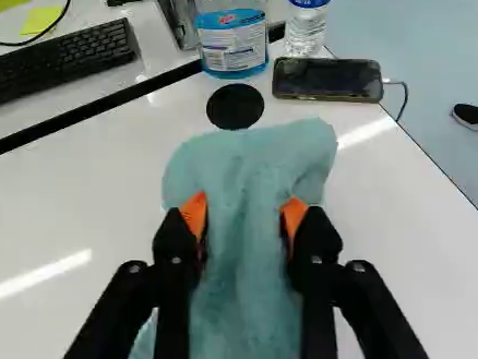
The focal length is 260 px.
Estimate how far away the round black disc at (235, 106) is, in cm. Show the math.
Real size ≈ 8.9 cm
Endpoints: (206, 106), (263, 106)
Apparent size = 263 - 206 = 57 px
Depth = focal length × real size / apparent size = 260 × 8.9 / 57 = 40.6 cm
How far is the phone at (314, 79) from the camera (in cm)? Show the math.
Real size ≈ 16.1 cm
Endpoints: (273, 78), (381, 81)
Apparent size = √((381 - 273)² + (81 - 78)²) = 108 px
Depth = focal length × real size / apparent size = 260 × 16.1 / 108 = 38.8 cm
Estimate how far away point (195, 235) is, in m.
0.125
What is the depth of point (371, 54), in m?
1.435
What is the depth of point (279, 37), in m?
0.479
